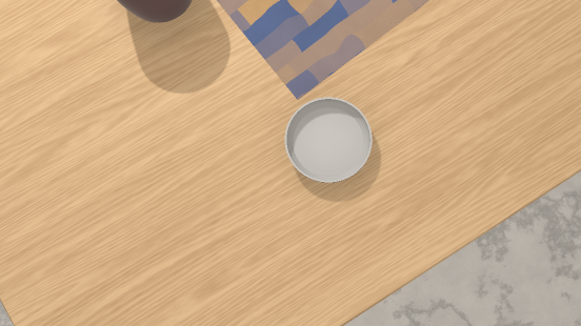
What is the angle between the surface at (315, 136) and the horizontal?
0°.
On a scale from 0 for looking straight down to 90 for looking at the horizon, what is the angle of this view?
11°.
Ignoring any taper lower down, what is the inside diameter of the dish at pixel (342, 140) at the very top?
8.6 cm.
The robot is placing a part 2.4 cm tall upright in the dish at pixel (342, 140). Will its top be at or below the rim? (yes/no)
No.
